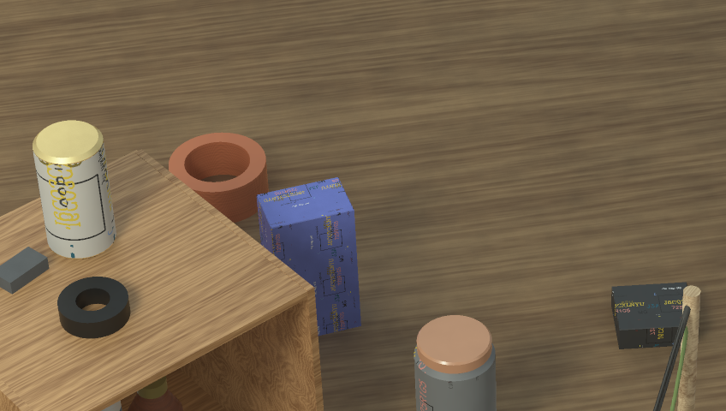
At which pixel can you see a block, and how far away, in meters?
(22, 270), 2.322 meters

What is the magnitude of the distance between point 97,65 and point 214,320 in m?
0.88

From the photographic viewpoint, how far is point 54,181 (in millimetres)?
2291

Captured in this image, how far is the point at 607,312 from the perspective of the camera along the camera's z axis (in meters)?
2.68

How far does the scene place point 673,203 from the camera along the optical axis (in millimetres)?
2818

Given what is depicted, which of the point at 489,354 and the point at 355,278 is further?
the point at 355,278

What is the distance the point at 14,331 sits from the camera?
2275 mm

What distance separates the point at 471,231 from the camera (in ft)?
9.17

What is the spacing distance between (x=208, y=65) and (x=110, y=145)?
7.59 inches

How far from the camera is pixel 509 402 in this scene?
2.57m

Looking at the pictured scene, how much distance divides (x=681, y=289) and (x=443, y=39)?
58.1cm

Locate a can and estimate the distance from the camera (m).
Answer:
[74,189], 2.295 m

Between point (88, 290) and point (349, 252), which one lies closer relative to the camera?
point (88, 290)

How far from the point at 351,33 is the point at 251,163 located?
0.34 m

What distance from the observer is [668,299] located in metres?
2.65

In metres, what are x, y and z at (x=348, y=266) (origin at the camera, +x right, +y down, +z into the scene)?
(-0.016, 0.065, 2.620)

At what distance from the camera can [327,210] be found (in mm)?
2577

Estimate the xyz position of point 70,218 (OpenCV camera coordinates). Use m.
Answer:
(-0.274, 0.012, 2.316)

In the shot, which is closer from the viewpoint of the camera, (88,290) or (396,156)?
(88,290)
